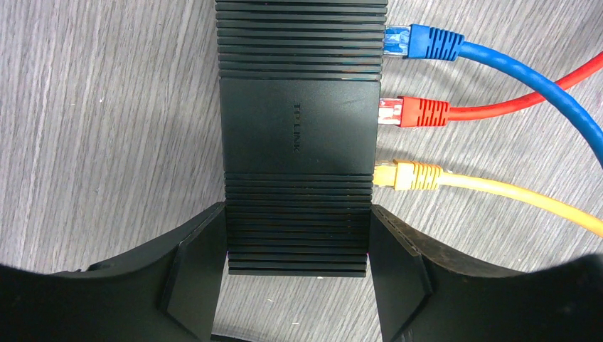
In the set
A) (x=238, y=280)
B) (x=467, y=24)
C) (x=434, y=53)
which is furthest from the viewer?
(x=238, y=280)

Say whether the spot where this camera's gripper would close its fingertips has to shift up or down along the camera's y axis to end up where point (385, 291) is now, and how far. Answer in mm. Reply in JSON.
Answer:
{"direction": "down", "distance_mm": 25}

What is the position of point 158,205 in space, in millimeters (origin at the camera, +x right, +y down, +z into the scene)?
(-75, 18, 161)

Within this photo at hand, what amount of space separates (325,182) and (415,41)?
68 mm

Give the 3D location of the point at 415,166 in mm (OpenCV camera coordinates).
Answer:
(53, -2, 143)

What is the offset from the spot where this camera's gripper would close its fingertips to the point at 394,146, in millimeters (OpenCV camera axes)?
(53, -32, 14)

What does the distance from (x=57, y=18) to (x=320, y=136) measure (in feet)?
0.42

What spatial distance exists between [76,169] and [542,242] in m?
0.27

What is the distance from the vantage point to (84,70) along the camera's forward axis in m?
0.14

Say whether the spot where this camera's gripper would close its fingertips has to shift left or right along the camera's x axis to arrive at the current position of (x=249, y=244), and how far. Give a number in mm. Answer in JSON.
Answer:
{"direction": "left", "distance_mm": 20}

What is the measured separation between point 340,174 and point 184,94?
8.4 cm

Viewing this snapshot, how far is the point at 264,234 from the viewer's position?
5.37 inches

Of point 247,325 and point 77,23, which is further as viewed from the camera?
point 247,325

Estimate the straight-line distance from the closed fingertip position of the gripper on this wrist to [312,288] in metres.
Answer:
0.06

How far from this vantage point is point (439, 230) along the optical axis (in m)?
0.18

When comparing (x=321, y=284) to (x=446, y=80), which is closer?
(x=446, y=80)

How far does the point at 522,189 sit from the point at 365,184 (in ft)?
0.25

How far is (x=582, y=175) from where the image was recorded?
0.584 feet

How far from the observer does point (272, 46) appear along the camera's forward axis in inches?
4.65

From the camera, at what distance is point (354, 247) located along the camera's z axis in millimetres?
140

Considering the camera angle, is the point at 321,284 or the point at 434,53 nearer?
the point at 434,53

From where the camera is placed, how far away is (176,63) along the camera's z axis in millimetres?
143

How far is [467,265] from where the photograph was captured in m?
0.07

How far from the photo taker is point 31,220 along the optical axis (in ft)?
0.51

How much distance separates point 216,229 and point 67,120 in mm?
94

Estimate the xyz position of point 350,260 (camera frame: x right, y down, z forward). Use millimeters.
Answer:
(22, 40, 140)

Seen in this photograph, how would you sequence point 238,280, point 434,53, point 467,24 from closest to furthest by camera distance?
point 434,53, point 467,24, point 238,280
